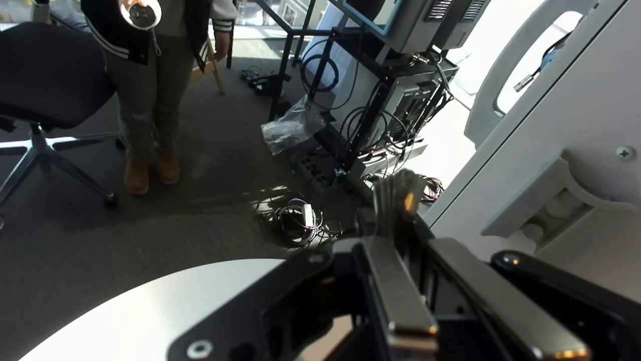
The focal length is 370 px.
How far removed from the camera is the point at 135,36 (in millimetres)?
1153

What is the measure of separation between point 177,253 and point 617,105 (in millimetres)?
1555

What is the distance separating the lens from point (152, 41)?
3.983 ft

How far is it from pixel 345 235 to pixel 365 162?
0.424m

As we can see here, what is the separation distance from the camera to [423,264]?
142 millimetres

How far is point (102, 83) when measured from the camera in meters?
1.285

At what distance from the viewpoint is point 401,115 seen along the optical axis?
208.9cm

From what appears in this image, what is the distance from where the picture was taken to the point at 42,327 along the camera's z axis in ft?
3.859

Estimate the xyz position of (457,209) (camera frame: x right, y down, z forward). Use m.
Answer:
(0.099, 0.020, 0.268)

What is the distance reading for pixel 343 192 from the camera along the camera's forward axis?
2.130 m

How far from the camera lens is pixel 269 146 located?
216.1cm

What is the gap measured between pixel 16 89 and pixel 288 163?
1267 millimetres

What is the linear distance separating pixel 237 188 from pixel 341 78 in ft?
2.705

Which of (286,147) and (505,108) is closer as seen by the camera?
(505,108)

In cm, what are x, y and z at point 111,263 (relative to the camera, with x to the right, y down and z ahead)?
(-79.4, 30.5, 138.7)

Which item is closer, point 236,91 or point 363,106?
point 363,106

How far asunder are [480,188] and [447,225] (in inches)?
1.63

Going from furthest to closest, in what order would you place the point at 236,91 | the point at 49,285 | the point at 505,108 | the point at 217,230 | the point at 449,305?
the point at 236,91 → the point at 217,230 → the point at 49,285 → the point at 505,108 → the point at 449,305

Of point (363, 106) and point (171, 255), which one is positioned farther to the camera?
point (363, 106)

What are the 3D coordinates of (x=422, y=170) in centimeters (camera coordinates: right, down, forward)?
(63.3, -7.8, 231.6)

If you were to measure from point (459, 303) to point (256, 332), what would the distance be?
6.4 cm

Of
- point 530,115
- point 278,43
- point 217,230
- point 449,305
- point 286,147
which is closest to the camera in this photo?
point 449,305

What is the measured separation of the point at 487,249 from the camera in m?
0.264
